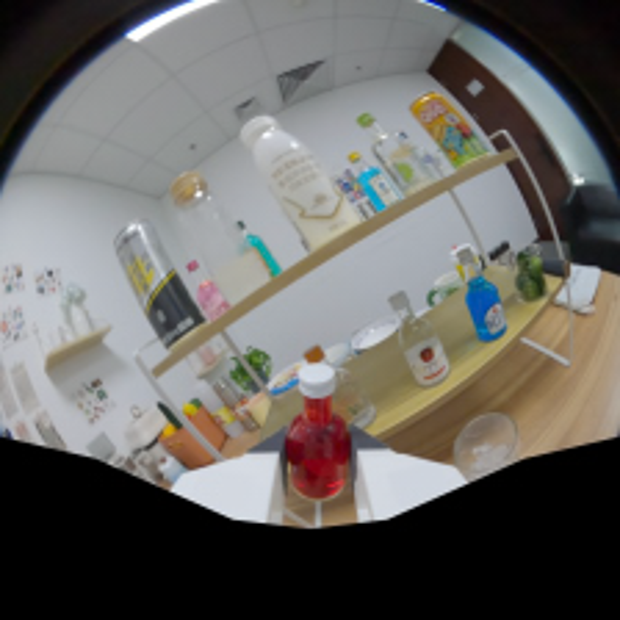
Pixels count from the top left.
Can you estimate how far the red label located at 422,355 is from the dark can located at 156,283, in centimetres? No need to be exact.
Roughly 26 cm in a straight line.
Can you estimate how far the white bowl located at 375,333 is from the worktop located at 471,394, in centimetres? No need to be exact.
Roughly 36 cm in a straight line.
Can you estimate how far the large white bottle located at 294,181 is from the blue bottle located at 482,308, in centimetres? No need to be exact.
Roughly 21 cm in a straight line.
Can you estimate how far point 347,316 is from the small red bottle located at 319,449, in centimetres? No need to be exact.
Roughly 197 cm in a straight line.
